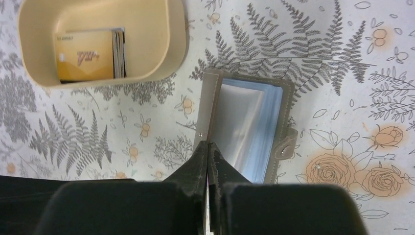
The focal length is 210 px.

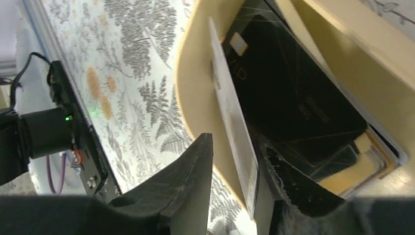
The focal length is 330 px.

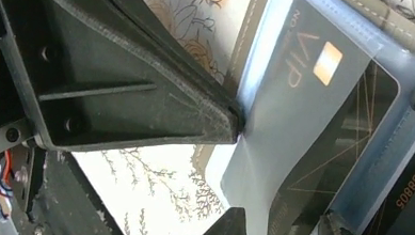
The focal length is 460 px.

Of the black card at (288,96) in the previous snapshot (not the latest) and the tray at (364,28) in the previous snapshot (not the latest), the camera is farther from the black card.
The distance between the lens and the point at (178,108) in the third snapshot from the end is 232mm.
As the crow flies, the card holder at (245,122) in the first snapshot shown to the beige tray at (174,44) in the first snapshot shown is 94mm.
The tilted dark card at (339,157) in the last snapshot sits 135mm from the camera.
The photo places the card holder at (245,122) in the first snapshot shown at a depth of 189mm.
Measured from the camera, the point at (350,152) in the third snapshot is 132mm away.
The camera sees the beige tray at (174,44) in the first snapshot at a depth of 187mm.
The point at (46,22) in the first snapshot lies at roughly 252mm from the camera.
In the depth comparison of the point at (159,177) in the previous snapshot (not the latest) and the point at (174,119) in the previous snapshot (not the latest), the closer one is the point at (159,177) in the previous snapshot (not the latest).
